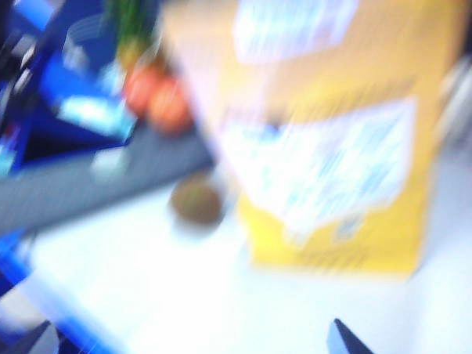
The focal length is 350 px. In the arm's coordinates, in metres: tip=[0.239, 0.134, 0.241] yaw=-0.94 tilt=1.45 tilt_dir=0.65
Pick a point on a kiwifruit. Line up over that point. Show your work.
Kiwifruit: pixel (196, 200)
Going straight down, the gripper lands: below the image
Gap right in the image ≈ -0.064 m
Gap up in the image ≈ 0.261 m
Image right, in the arm's axes = (cos(yaw), sin(yaw)) = (cos(-0.94), sin(-0.94)) = (0.590, -0.808)
Image up, in the arm's axes = (-sin(yaw), cos(yaw)) = (0.808, 0.590)
Move = gap right × image right + gap up × image up = -0.064 × (0.590, -0.808) + 0.261 × (0.808, 0.590) = (0.173, 0.206) m
New position = tip + move = (0.239, 0.134) + (0.173, 0.206) = (0.412, 0.340) m
Distance to move = √(0.173² + 0.206²) = 0.269 m
Lined up before moving (within 0.02 m)? 0.269 ≥ 0.02, so no
